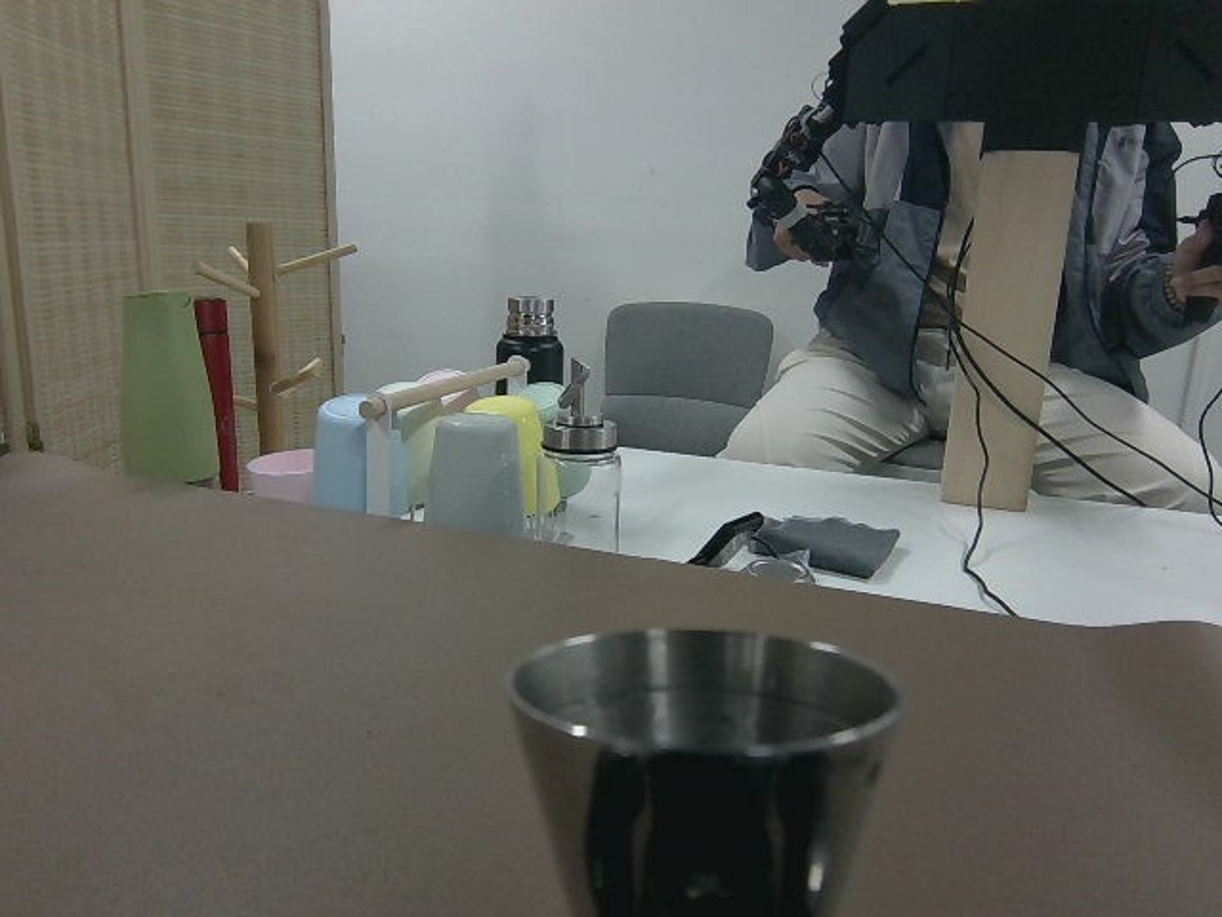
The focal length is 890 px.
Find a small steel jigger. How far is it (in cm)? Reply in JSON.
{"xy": [705, 767], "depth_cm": 19.2}
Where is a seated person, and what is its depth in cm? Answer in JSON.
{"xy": [883, 306], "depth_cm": 137.8}
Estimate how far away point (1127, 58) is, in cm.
88.9
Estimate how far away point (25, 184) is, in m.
1.21
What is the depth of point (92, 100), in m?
1.35
